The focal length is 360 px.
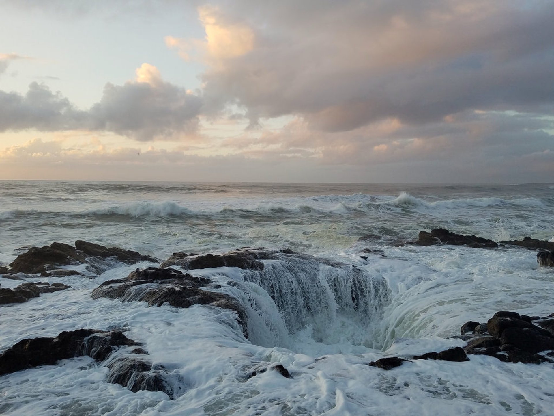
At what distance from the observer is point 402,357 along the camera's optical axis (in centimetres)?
573

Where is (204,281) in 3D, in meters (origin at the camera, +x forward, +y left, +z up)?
(8.91, 1.78, -1.80)

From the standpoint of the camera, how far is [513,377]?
5004mm

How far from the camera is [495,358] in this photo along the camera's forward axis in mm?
5496

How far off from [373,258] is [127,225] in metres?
16.5

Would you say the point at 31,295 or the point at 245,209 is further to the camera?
the point at 245,209

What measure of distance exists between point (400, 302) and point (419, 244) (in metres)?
6.39

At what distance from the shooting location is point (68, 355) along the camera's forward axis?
17.3 feet

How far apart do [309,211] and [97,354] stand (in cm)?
2759

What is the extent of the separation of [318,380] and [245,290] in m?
4.38

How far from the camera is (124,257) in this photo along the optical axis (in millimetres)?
12469

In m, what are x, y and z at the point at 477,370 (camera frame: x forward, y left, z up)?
(5.15, -2.84, -2.29)

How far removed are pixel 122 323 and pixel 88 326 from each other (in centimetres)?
55

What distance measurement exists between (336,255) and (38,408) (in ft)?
34.5

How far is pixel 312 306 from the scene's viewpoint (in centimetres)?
1002

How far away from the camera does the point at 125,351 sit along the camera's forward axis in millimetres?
5289

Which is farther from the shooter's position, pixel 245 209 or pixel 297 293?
pixel 245 209

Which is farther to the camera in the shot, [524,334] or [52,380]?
[524,334]

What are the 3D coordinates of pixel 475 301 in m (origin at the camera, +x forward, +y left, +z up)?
(8.59, -4.68, -2.21)

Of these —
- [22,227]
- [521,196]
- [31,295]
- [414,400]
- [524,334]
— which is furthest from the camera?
[521,196]

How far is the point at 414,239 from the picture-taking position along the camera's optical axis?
17.3 meters

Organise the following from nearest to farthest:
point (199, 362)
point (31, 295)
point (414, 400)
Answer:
point (414, 400) < point (199, 362) < point (31, 295)

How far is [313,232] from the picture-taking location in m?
20.9
